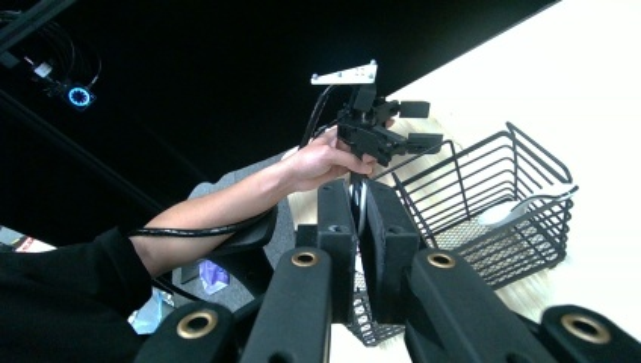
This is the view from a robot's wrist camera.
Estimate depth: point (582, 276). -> 30.1 cm from the camera.
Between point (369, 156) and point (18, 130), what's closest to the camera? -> Should be point (369, 156).
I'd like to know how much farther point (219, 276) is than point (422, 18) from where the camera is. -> That's about 33.7 cm.
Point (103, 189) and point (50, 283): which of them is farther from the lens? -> It's point (103, 189).
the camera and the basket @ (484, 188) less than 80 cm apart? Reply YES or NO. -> YES
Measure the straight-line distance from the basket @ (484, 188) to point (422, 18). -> Approximately 82.2 cm.
